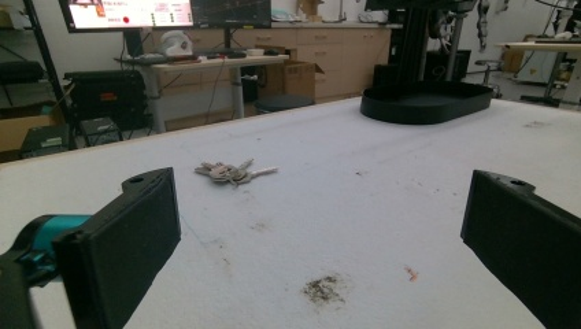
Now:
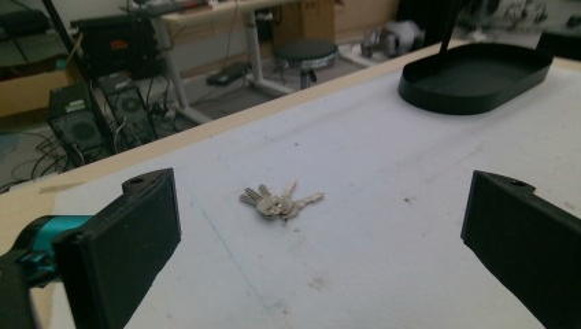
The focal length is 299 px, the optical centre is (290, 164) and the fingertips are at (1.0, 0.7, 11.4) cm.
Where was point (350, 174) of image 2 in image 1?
[306, 157]
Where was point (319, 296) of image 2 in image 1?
[260, 236]
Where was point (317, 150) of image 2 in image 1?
[277, 142]
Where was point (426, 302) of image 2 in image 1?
[368, 239]
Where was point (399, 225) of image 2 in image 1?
[348, 189]
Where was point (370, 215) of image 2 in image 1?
[321, 182]
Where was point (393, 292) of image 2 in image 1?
[336, 233]
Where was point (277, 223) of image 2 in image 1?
[229, 186]
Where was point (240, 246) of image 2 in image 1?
[187, 201]
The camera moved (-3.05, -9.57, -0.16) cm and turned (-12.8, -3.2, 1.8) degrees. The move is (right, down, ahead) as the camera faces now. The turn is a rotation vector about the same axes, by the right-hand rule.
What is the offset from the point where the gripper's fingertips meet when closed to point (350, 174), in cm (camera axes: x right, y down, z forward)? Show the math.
In image 1: (306, 157)
Lens distortion: small
Without the rotation = (306, 157) rotated by (12.8, 3.2, -1.8) degrees = (322, 88)
Parallax in y = 88 - 174 = -86 px
Pixels from centre = 88 - 164 = -76 px
Depth = (focal length * move down - pixels from centre * move ahead) / parallax = (299 * (-9.57) - (-76) * (-0.16)) / (-86) = (-2861.43 - 12.16) / (-86) = -2873.59 / (-86) = 33.4 cm
Right of the camera = (x - centre x) * depth / focal length = (350 - 290) * 33.4 / 299 = 6.7 cm
Down from the camera = (y - centre y) * depth / focal length = (174 - 164) * 33.4 / 299 = 1.1 cm
Offset = (right, down, depth) - fingertips = (6.7, 1.1, 33.4) - (1.0, 0.7, 11.4) = (5.7, 0.4, 22.0) cm
Would closing now pinch that exact spot? no
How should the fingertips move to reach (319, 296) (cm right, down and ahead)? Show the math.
In image 1: (260, 236)
Lens distortion: small
Without the rotation = (260, 236) rotated by (12.8, 3.2, -1.8) degrees = (279, 168)
Parallax in y = 168 - 296 = -128 px
Pixels from centre = 168 - 164 = 4 px
Depth = (focal length * move down - pixels from centre * move ahead) / parallax = (299 * (-9.57) - 4 * (-0.16)) / (-128) = (-2861.43 - (-0.64)) / (-128) = -2860.79 / (-128) = 22.3 cm
Right of the camera = (x - centre x) * depth / focal length = (319 - 290) * 22.3 / 299 = 2.2 cm
Down from the camera = (y - centre y) * depth / focal length = (296 - 164) * 22.3 / 299 = 9.8 cm
Offset = (right, down, depth) - fingertips = (2.2, 9.8, 22.3) - (1.0, 0.7, 11.4) = (1.2, 9.1, 10.9) cm
Would closing now pinch that exact spot? no
